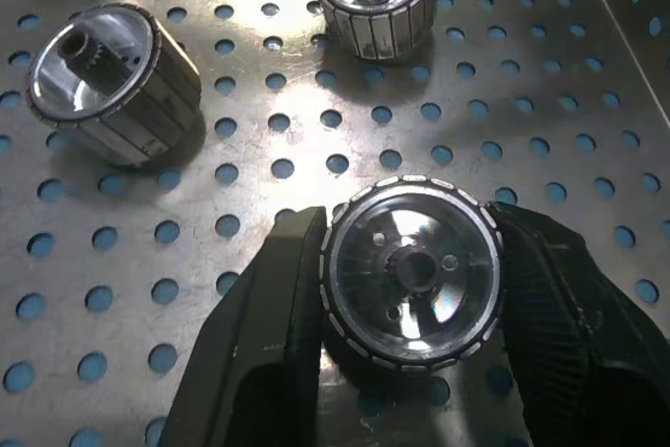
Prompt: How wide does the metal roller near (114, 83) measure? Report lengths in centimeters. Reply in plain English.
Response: The true width of the metal roller near (114, 83) is 4.1 centimeters.

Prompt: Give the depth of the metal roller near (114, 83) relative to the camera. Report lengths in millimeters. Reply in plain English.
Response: The distance from the camera to the metal roller near (114, 83) is 119 millimeters.

